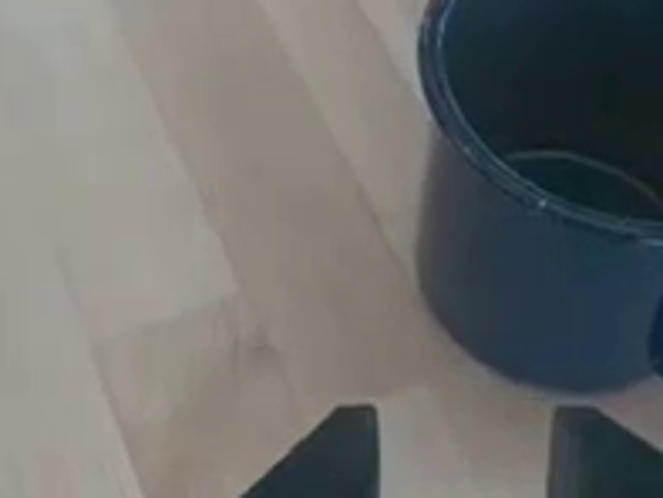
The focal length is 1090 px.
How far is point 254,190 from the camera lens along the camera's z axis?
0.346 metres

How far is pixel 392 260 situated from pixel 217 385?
6.7 cm

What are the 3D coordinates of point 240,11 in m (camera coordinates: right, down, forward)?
(-0.031, -0.083, 0.388)

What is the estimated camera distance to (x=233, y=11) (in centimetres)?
38.8

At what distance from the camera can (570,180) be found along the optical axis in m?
0.340

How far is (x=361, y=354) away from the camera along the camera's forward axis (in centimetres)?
31.4

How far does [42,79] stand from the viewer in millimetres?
367

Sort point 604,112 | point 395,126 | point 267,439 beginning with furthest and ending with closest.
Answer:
point 395,126, point 604,112, point 267,439

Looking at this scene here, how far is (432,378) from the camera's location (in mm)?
311

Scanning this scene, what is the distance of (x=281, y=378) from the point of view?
1.014ft

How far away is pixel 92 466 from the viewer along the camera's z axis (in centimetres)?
29.3

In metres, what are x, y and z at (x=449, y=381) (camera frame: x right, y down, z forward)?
(0.034, 0.038, 0.310)

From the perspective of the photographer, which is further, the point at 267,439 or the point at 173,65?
the point at 173,65

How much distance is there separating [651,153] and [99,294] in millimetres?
170

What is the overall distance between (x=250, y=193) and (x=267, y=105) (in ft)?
0.118

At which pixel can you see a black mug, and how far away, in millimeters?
(634, 153), 332 millimeters

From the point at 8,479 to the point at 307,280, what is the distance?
0.333ft
